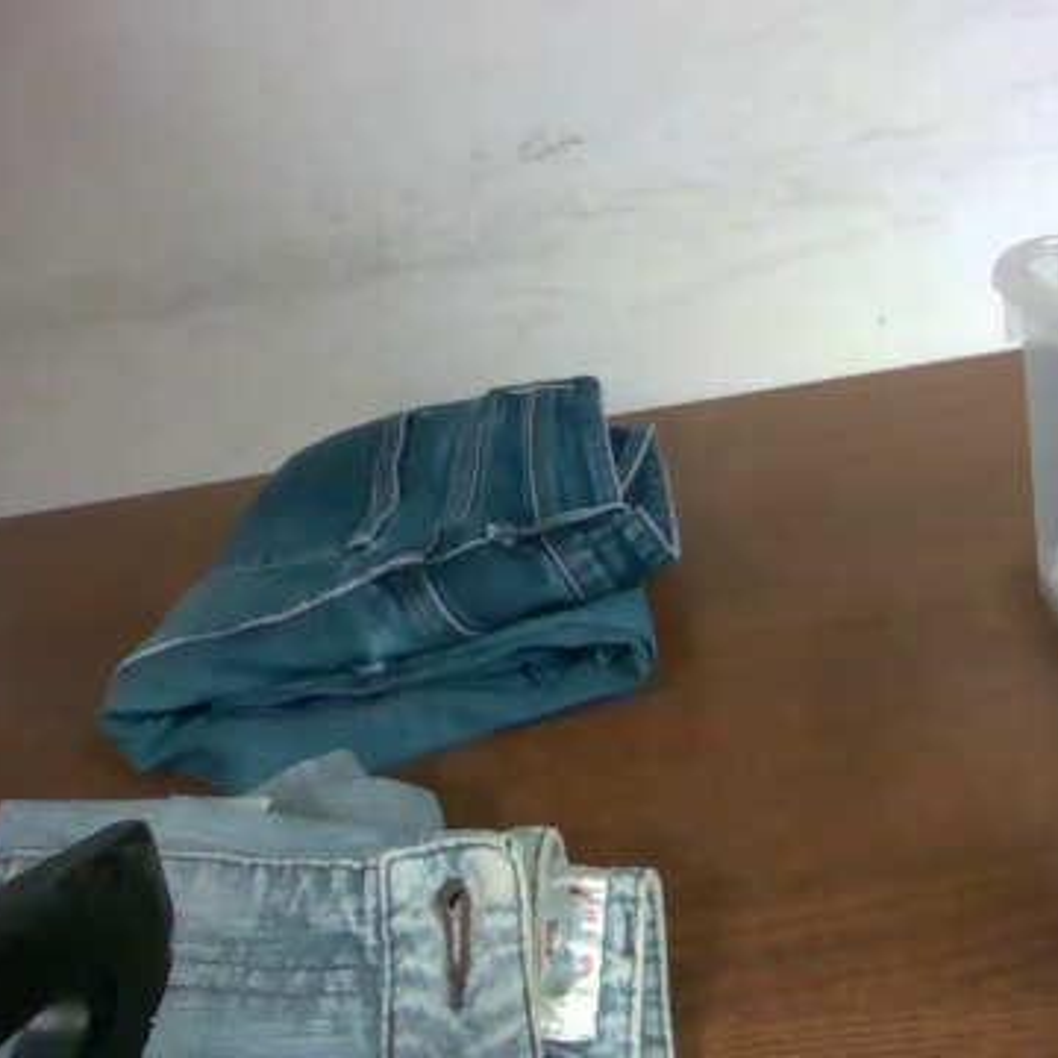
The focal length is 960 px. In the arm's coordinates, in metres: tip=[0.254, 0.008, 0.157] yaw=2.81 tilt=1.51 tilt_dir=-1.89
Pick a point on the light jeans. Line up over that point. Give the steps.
Light jeans: at (286, 912)
Spot straight below the gripper: below the image
Offset right in the image ≈ -0.114 m
Offset up in the image ≈ 0.104 m
Image right, in the arm's axes = (cos(yaw), sin(yaw)) = (cos(2.81), sin(2.81)) = (-0.946, 0.326)
Image up, in the arm's axes = (-sin(yaw), cos(yaw)) = (-0.326, -0.946)
Move = offset right * image right + offset up * image up = -0.114 * (-0.946, 0.326) + 0.104 * (-0.326, -0.946) = (0.074, -0.136) m
New position = tip + move = (0.254, 0.008) + (0.074, -0.136) = (0.328, -0.128) m
Distance to move = sqrt(0.074^2 + (-0.136)^2) = 0.155 m
Lined up already (within 0.02 m)? 0.155 >= 0.02, so no
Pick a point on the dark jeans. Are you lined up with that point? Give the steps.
Dark jeans: at (415, 574)
Spot straight below the gripper: below the image
Offset right in the image ≈ -0.104 m
Offset up in the image ≈ 0.248 m
Image right, in the arm's axes = (cos(yaw), sin(yaw)) = (cos(2.81), sin(2.81)) = (-0.946, 0.326)
Image up, in the arm's axes = (-sin(yaw), cos(yaw)) = (-0.326, -0.946)
Move = offset right * image right + offset up * image up = -0.104 * (-0.946, 0.326) + 0.248 * (-0.326, -0.946) = (0.018, -0.269) m
New position = tip + move = (0.254, 0.008) + (0.018, -0.269) = (0.272, -0.261) m
Distance to move = sqrt(0.018^2 + (-0.269)^2) = 0.270 m
Lined up (within 0.02 m)? 0.270 >= 0.02, so no
